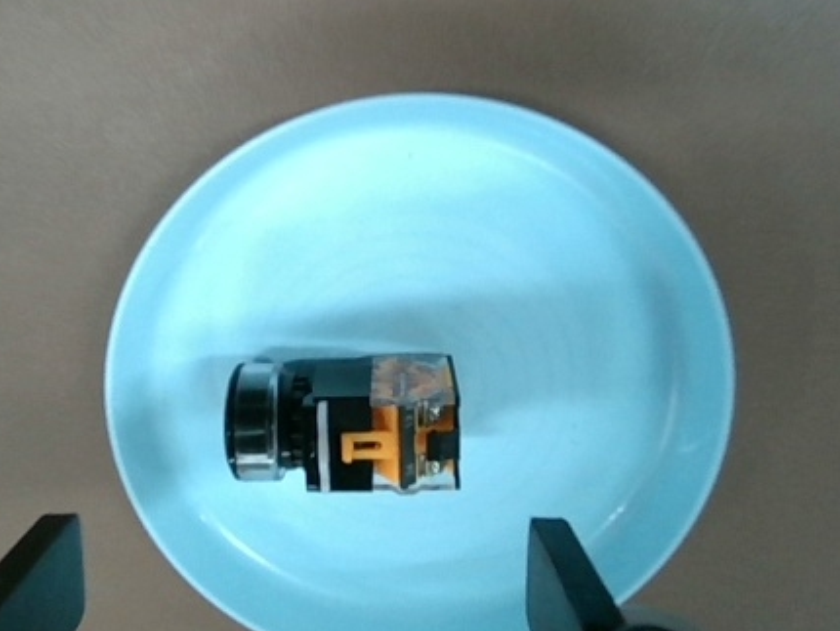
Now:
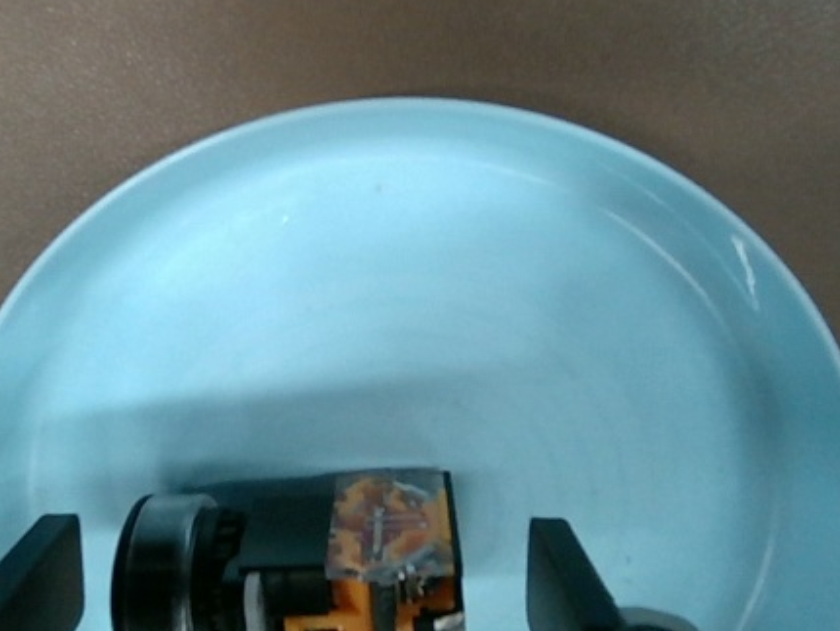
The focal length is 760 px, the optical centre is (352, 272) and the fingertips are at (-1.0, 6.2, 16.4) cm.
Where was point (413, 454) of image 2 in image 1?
[426, 341]
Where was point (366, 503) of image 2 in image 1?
[394, 370]
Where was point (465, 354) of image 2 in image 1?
[465, 272]
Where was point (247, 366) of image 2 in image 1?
[315, 274]
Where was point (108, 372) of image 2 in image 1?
[218, 277]
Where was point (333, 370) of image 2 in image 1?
[374, 279]
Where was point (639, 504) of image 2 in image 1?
[583, 387]
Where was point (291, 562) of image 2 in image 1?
[347, 394]
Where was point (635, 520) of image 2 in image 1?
[579, 397]
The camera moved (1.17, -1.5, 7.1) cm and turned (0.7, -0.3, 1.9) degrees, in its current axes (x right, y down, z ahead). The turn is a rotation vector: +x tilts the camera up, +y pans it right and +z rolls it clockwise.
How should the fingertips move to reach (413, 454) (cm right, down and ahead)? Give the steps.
In image 1: (426, 341)
Lens distortion: small
Without the rotation = (426, 341) rotated by (-0.7, 0.3, -1.9) degrees = (433, 348)
Parallax in y = 348 - 454 = -106 px
Pixels from centre = 348 - 272 = 76 px
Depth = (focal length · move down - pixels from centre · move ahead) / parallax = (760 · (-1.5) - 76 · 7.1) / (-106) = (-1140 - 539.6) / (-106) = -1679.6 / (-106) = 15.8 cm
Right of the camera = (x - centre x) · depth / focal length = (413 - 352) · 15.8 / 760 = 1.3 cm
Down from the camera = (y - centre y) · depth / focal length = (454 - 272) · 15.8 / 760 = 3.8 cm
From the fingertips = (right, down, depth) - fingertips = (1.3, 3.8, 15.8) - (-1.0, 6.2, 16.4) = (2.3, -2.4, -0.6) cm
Between the fingers? no
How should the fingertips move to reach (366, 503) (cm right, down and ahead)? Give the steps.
In image 1: (394, 370)
Lens distortion: small
Without the rotation = (394, 370) rotated by (-0.7, 0.3, -1.9) degrees = (401, 378)
Parallax in y = 378 - 503 = -125 px
Pixels from centre = 378 - 272 = 106 px
Depth = (focal length · move down - pixels from centre · move ahead) / parallax = (760 · (-1.5) - 106 · 7.1) / (-125) = (-1140 - 752.6) / (-125) = -1892.6 / (-125) = 15.1 cm
Right of the camera = (x - centre x) · depth / focal length = (366 - 352) · 15.1 / 760 = 0.3 cm
Down from the camera = (y - centre y) · depth / focal length = (503 - 272) · 15.1 / 760 = 4.6 cm
From the fingertips = (right, down, depth) - fingertips = (0.3, 4.6, 15.1) - (-1.0, 6.2, 16.4) = (1.3, -1.6, -1.3) cm
Between the fingers? maybe
